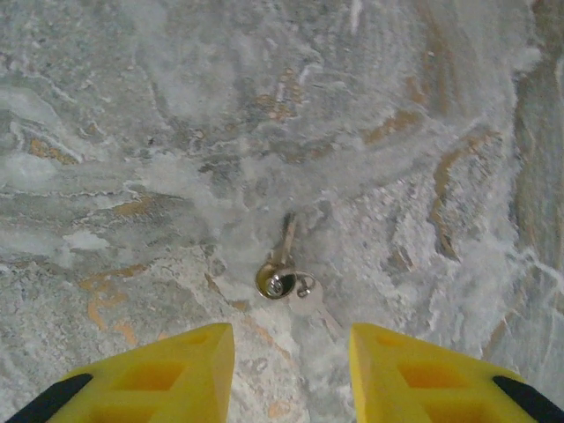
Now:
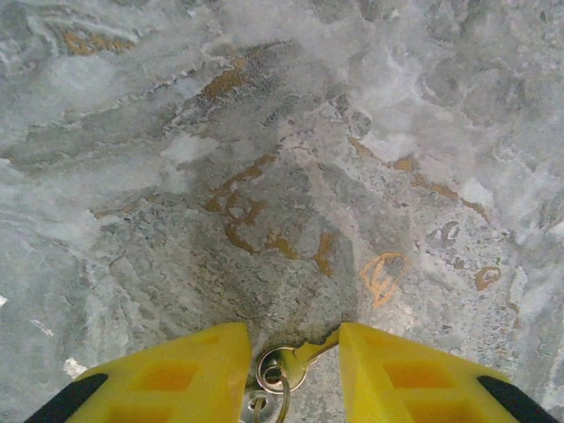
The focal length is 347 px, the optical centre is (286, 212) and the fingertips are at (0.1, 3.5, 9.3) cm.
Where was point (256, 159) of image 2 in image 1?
[132, 264]
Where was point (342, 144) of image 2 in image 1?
[198, 276]
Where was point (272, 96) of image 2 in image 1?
[161, 228]
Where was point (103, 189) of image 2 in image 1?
[6, 244]
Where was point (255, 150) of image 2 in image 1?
[133, 258]
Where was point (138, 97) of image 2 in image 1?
[65, 195]
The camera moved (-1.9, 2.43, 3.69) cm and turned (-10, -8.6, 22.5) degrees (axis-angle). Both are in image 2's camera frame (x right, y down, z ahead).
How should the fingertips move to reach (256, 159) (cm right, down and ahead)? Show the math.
Match in image 1: (132, 264)
Lens distortion: small
Without the rotation = (132, 264) rotated by (10, 8.6, -22.5) degrees = (210, 245)
Shift in y = 245 − 159 = 86 px
Pixels from centre = 245 − 212 = 33 px
Depth = (focal length × move down − pixels from centre × move ahead) / shift = (347 × 2.43 − 33 × 3.69) / 86 = (843.21 − 121.77) / 86 = 721.44 / 86 = 8.4 cm
Right of the camera = (x − centre x) × depth / focal length = (256 − 286) × 8.4 / 347 = -0.7 cm
Down from the camera = (y − centre y) × depth / focal length = (159 − 212) × 8.4 / 347 = -1.3 cm
From the fingertips = (right, down, depth) − fingertips = (-0.7, -1.3, 8.4) − (0.1, 3.5, 9.3) = (-0.8, -4.8, -0.9) cm
Between the fingers? no
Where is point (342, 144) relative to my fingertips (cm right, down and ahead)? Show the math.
Match in image 1: (198, 276)
Lens distortion: small
Without the rotation = (198, 276) rotated by (10, 8.6, -22.5) degrees = (270, 233)
Shift in y = 233 − 144 = 89 px
Pixels from centre = 233 − 212 = 21 px
Depth = (focal length × move down − pixels from centre × move ahead) / shift = (347 × 2.43 − 21 × 3.69) / 89 = (843.21 − 77.49) / 89 = 765.72 / 89 = 8.6 cm
Right of the camera = (x − centre x) × depth / focal length = (342 − 286) × 8.6 / 347 = 1.4 cm
Down from the camera = (y − centre y) × depth / focal length = (144 − 212) × 8.6 / 347 = -1.7 cm
From the fingertips = (right, down, depth) − fingertips = (1.4, -1.7, 8.6) − (0.1, 3.5, 9.3) = (1.3, -5.2, -0.7) cm
Between the fingers? no
